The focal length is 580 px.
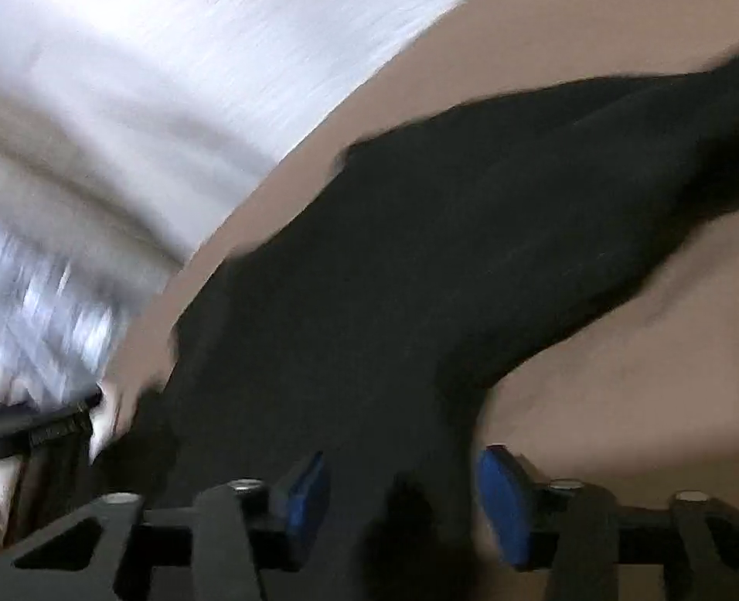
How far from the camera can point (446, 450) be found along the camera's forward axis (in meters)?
0.178

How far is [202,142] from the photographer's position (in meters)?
0.866

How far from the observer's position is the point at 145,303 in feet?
4.574

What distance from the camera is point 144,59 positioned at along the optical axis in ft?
2.401

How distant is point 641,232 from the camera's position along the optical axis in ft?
0.563

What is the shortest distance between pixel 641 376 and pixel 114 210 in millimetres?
1414

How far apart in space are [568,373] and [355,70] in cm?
61.5

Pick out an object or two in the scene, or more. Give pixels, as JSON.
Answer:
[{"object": "black garment", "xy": [488, 244]}]

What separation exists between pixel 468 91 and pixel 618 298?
0.219 metres

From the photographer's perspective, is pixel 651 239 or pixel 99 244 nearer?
pixel 651 239

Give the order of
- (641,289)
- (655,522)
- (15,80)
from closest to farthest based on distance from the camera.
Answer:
(655,522) → (641,289) → (15,80)

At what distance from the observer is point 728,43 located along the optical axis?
0.182m

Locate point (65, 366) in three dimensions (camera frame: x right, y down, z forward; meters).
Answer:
(-0.743, 0.149, 1.258)

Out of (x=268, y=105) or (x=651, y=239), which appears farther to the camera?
(x=268, y=105)

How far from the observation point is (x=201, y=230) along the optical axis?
106.4 centimetres

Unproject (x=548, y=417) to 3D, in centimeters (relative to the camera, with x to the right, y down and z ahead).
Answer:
(5.7, 3.7, 17.6)

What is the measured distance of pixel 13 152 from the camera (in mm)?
1221

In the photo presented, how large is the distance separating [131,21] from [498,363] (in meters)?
0.760
